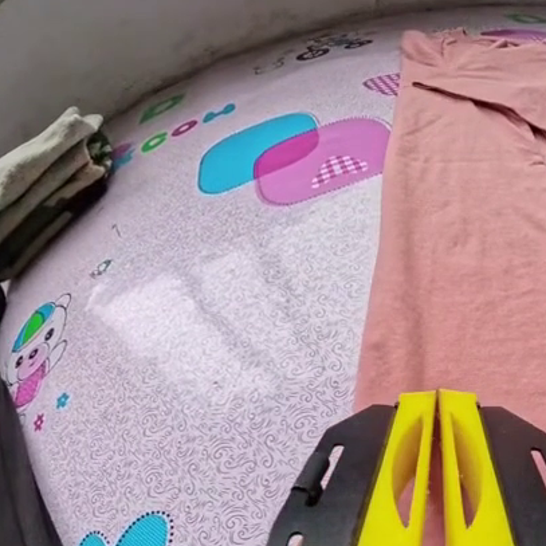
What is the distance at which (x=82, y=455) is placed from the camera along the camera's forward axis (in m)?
0.223

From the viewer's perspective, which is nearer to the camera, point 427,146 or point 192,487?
point 192,487

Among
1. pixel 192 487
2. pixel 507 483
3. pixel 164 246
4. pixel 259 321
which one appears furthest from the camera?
pixel 164 246

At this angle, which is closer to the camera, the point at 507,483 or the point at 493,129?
the point at 507,483

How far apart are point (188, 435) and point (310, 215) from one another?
16.3 centimetres

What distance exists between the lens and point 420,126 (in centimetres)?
30.1

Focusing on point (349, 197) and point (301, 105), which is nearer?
point (349, 197)

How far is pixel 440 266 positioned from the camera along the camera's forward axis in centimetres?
19.4

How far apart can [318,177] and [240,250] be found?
8.4 cm

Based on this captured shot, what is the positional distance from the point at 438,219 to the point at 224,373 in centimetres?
15.4

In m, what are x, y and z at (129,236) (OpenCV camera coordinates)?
(-0.135, -0.039, 0.364)

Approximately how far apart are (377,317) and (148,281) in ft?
0.625

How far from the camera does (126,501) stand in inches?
7.34

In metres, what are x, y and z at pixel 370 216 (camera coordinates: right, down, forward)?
(0.062, -0.039, 0.249)

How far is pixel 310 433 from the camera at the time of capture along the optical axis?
0.543 feet

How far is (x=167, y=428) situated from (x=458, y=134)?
0.293 meters

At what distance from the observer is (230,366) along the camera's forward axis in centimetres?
21.2

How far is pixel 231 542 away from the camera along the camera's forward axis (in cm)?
14.7

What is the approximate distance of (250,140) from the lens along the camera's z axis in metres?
0.399

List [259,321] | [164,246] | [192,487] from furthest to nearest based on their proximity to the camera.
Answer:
[164,246] → [259,321] → [192,487]

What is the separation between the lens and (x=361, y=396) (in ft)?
0.536

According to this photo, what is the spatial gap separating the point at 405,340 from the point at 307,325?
0.190ft

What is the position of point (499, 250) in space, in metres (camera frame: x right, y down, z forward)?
(0.122, -0.019, 0.187)
